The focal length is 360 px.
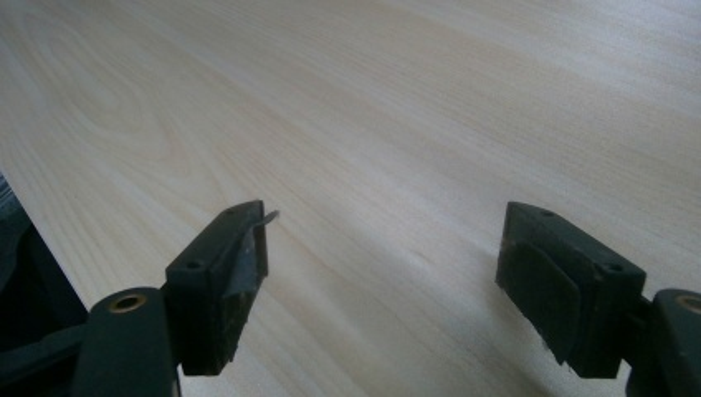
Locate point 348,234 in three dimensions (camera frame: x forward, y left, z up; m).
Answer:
(0.135, 0.001, -0.013)

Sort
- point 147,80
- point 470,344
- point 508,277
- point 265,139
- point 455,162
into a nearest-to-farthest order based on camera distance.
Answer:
point 508,277
point 470,344
point 455,162
point 265,139
point 147,80

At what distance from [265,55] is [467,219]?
13.0cm

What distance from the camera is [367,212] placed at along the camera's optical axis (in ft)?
0.45

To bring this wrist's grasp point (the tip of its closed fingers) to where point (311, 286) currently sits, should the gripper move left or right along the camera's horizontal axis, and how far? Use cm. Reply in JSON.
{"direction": "left", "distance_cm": 2.3}

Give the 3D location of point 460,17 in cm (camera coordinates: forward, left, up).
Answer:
(16.8, -5.2, 8.5)

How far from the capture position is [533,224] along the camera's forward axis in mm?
78

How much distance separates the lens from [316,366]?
0.386 ft

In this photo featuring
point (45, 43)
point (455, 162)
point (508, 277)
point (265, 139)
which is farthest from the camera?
point (45, 43)

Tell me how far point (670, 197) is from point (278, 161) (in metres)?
0.14

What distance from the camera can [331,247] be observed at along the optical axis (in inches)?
5.27

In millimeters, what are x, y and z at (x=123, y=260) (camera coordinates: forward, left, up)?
(150, 95, -26)

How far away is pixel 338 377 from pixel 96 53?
23.0cm

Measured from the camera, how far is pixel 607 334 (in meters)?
0.06

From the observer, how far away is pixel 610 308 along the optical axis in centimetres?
6.2

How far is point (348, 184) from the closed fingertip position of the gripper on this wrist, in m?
0.04

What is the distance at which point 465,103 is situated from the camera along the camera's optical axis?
0.15 m

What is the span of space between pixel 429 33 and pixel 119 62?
0.17 metres

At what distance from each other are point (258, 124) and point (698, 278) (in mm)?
167

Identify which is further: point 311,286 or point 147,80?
point 147,80

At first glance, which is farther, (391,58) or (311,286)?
(391,58)

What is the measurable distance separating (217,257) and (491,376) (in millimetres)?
88

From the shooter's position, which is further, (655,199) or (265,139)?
(265,139)

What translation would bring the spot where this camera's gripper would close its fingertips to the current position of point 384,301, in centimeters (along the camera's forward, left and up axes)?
(1.0, -0.3, -2.9)

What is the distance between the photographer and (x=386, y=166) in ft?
0.47

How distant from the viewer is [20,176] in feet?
0.60

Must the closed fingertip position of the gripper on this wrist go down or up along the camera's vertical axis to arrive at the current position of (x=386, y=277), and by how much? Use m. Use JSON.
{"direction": "down", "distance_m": 0.021}
